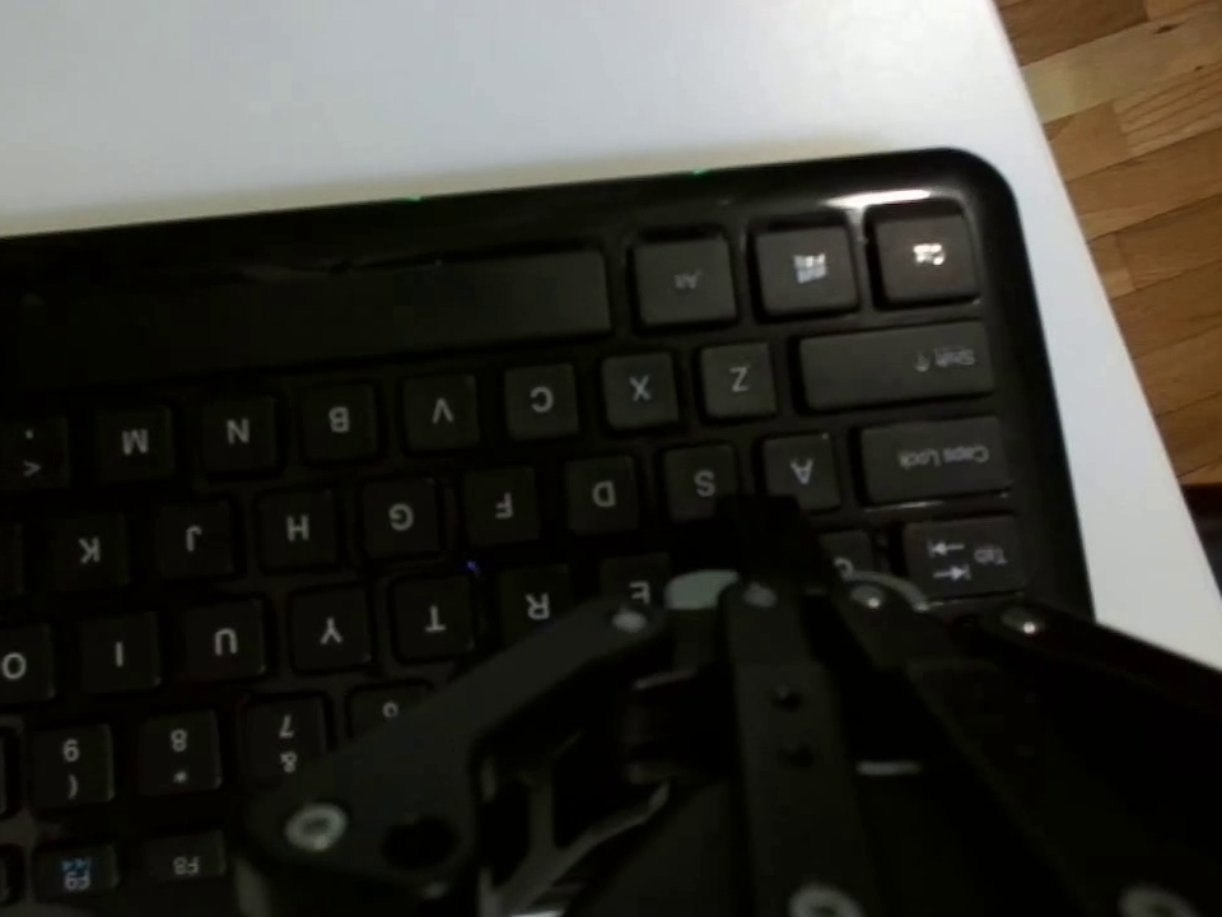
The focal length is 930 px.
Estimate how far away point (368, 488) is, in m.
0.173
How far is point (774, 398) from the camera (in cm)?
17.7
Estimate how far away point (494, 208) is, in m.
0.184
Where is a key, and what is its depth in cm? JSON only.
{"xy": [800, 470], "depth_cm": 17.6}
